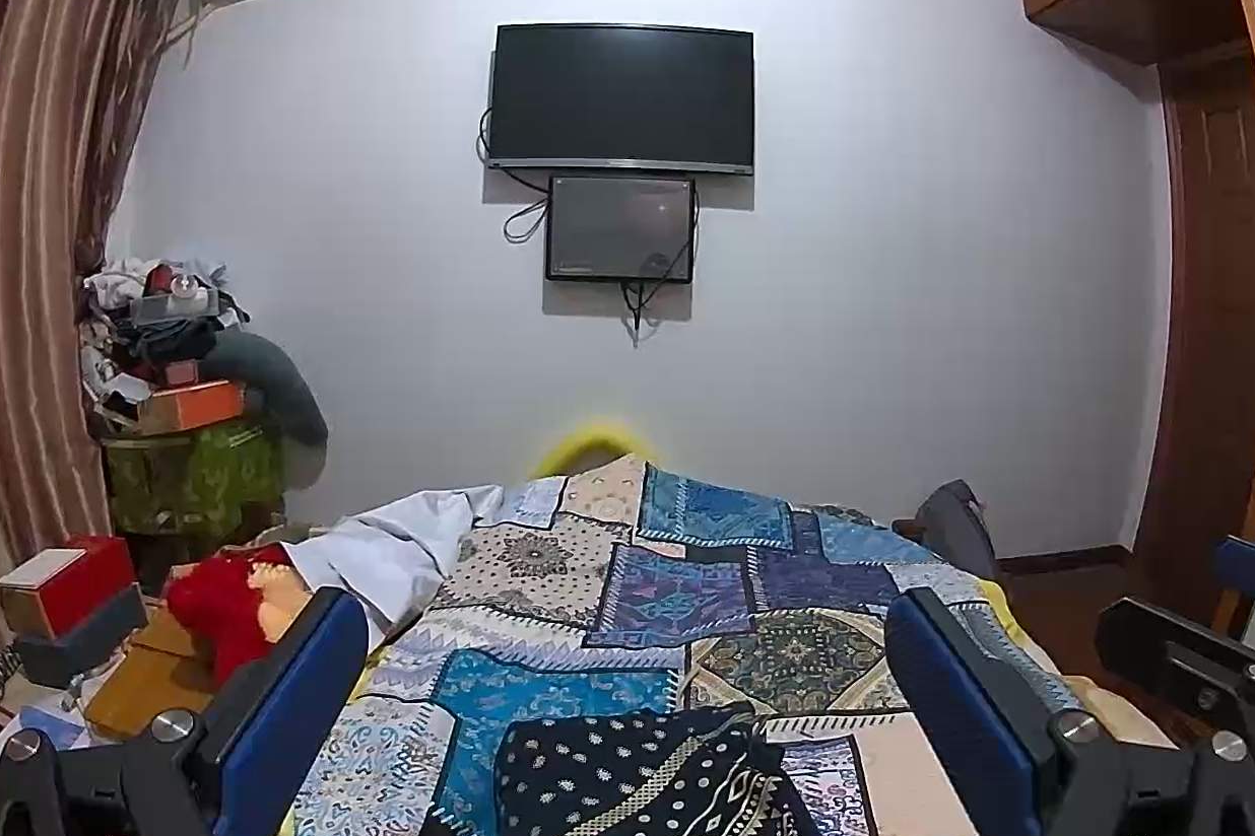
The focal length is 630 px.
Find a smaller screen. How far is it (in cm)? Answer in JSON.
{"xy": [619, 227], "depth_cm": 166.4}
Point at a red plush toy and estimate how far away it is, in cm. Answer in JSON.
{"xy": [221, 617], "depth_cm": 59.2}
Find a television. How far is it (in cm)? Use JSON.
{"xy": [619, 99], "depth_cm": 160.4}
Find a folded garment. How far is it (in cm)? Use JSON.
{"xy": [656, 827], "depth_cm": 36.8}
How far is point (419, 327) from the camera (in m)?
1.773
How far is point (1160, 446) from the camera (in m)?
1.811
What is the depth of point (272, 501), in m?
1.717
